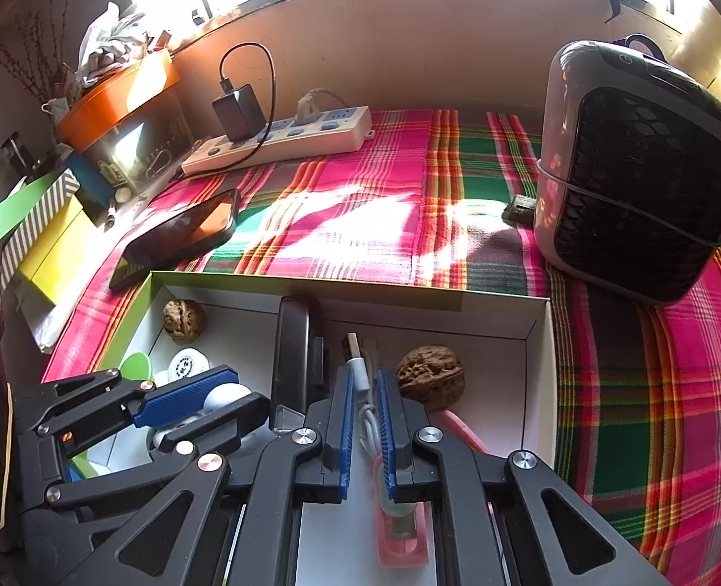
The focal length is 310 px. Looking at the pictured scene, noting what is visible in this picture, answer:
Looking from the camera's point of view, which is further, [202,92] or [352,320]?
[202,92]

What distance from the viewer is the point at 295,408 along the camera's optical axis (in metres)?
0.114

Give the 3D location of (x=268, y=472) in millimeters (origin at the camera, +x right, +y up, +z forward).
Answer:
(-22, -43, 62)

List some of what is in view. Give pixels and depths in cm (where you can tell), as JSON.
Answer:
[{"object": "charger", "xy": [239, 112], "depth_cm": 29.1}, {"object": "pink clip", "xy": [399, 527], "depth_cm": 8.4}, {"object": "white USB cable", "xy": [359, 379]}, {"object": "black phone", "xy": [180, 235], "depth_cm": 24.7}, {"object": "small grey heater", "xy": [637, 165]}]

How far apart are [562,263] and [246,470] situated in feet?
0.563

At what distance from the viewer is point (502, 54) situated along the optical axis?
0.852ft

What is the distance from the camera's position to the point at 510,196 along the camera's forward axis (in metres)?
0.206

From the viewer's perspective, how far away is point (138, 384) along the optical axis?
0.373 feet

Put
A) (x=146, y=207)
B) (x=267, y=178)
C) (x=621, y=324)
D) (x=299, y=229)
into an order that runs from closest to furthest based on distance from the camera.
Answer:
(x=621, y=324)
(x=299, y=229)
(x=267, y=178)
(x=146, y=207)

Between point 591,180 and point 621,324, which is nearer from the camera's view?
point 591,180

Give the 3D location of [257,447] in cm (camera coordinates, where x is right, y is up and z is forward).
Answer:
(-5.1, -7.6, 13.1)

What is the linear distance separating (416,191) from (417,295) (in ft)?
0.421

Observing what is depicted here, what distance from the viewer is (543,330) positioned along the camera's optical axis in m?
0.108

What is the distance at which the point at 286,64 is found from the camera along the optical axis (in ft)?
1.167

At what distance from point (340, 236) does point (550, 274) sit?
14.0 centimetres

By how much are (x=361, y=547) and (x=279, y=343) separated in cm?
9.8

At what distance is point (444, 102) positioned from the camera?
0.343 m

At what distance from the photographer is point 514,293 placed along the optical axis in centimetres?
15.5
